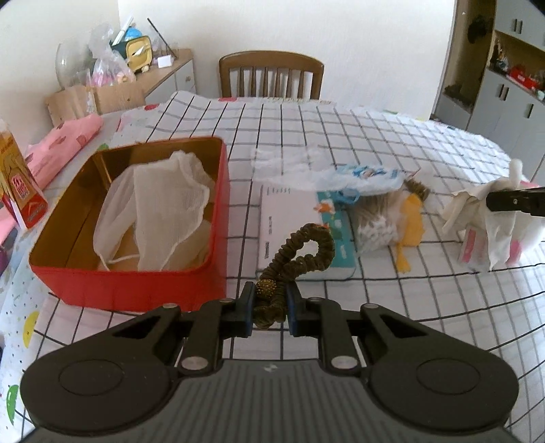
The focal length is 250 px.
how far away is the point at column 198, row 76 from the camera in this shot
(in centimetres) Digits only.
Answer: 102.4
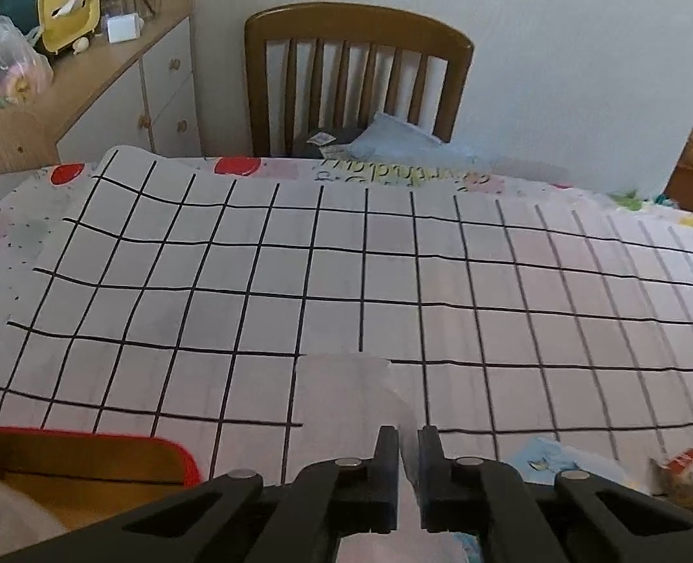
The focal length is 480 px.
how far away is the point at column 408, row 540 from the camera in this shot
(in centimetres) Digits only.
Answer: 20.2
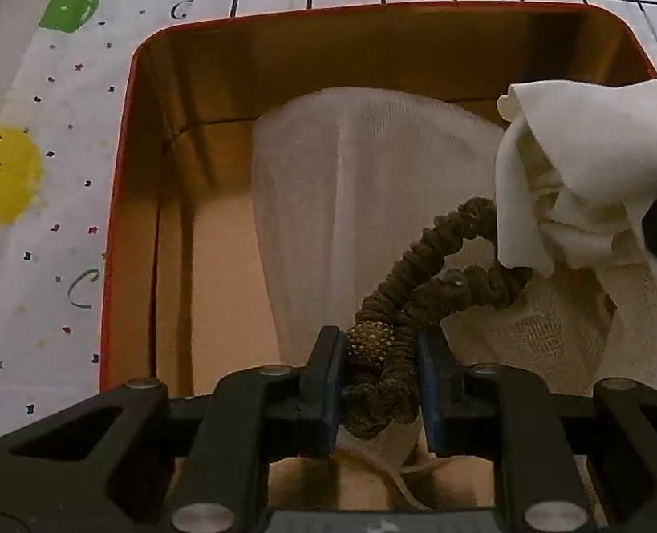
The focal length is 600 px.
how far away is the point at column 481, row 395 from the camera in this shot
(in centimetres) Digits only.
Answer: 10.3
